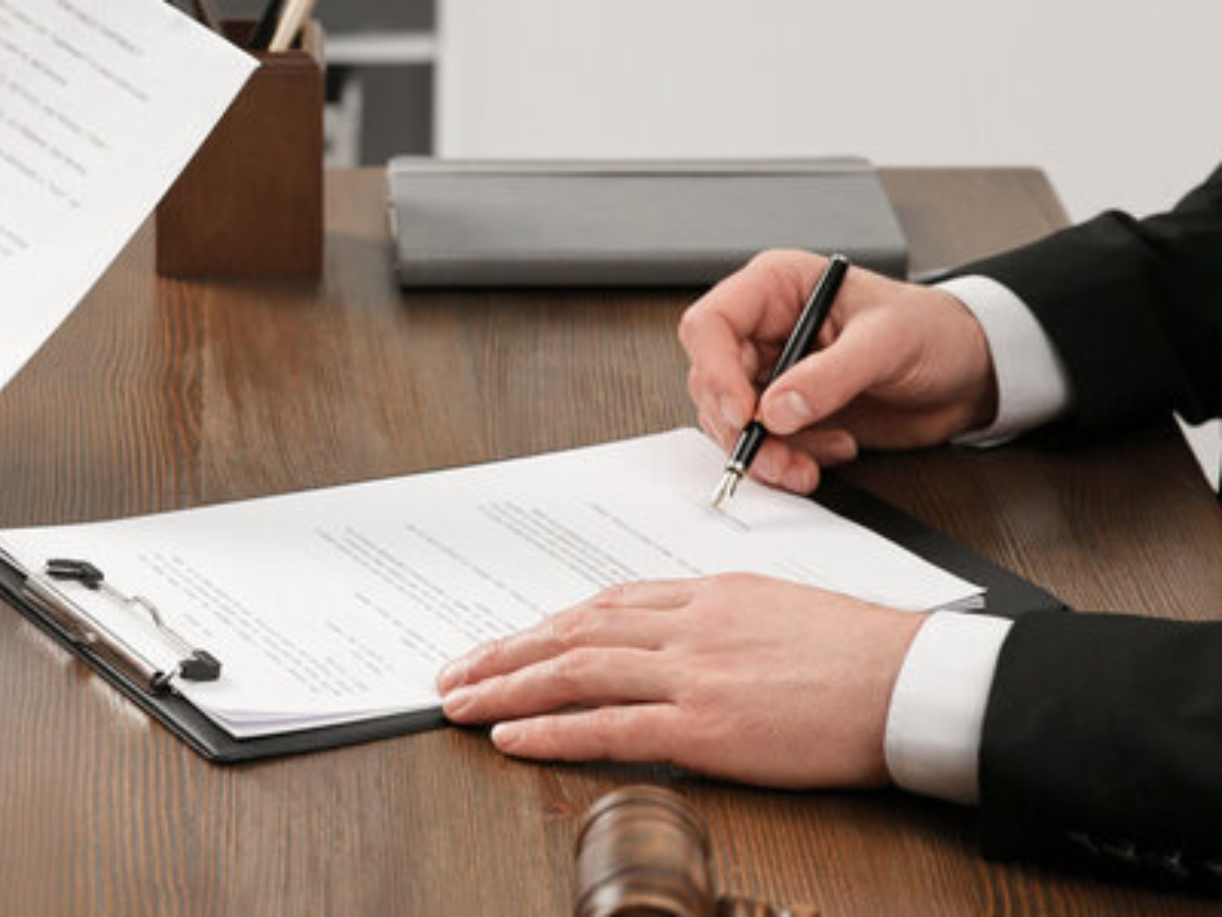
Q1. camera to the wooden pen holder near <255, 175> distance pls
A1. 1.57 metres.

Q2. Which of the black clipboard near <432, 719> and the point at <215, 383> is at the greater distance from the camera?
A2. The point at <215, 383>.

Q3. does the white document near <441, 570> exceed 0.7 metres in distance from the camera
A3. Yes.

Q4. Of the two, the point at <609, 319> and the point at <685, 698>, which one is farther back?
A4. The point at <609, 319>.

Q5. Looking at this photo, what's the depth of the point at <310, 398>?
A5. 1.46 metres.

